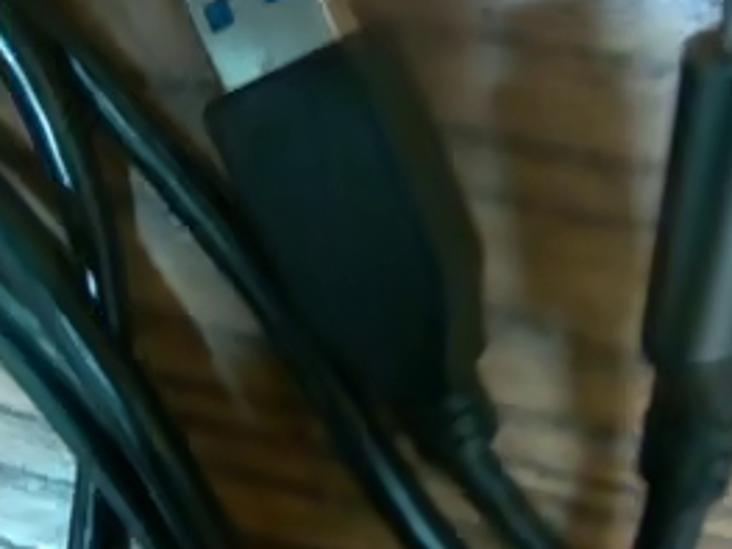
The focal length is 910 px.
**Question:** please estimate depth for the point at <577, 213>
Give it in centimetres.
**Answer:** 8

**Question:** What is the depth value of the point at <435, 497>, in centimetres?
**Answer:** 9

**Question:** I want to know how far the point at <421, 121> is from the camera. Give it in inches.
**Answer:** 3

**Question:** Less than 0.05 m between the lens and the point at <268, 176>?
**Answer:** No

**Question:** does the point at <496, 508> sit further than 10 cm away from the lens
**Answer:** No

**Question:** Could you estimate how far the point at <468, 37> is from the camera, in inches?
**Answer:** 3

